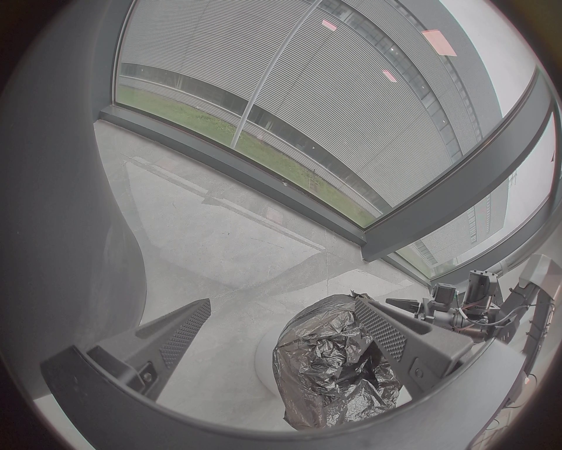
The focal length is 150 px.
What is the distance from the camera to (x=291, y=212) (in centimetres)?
59.5

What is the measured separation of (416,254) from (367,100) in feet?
3.780

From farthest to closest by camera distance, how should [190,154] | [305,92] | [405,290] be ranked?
[405,290]
[190,154]
[305,92]

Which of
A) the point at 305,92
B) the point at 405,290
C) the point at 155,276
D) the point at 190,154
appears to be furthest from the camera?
the point at 405,290

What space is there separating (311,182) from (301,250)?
276 millimetres

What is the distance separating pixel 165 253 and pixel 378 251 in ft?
2.644

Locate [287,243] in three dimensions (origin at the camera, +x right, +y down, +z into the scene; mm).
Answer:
(19, 57, 505)

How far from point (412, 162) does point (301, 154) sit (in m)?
0.426

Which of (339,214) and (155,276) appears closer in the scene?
(155,276)

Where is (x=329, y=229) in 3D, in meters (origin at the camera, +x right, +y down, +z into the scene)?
(0.216, 0.018, 0.670)

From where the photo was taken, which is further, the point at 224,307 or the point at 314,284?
the point at 314,284

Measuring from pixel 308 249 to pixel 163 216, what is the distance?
0.467 metres

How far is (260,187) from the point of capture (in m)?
0.542

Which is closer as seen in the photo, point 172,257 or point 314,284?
point 172,257

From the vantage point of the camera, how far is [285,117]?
0.411 meters

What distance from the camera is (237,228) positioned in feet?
1.424

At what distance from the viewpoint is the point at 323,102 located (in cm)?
35.5

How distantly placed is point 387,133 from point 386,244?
1.551ft

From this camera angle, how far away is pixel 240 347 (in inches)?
11.04

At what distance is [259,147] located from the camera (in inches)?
19.63

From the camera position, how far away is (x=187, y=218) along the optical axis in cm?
36.5

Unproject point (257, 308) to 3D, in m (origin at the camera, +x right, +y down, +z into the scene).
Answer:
(-0.060, 0.205, 0.350)

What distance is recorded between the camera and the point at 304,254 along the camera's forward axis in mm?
522
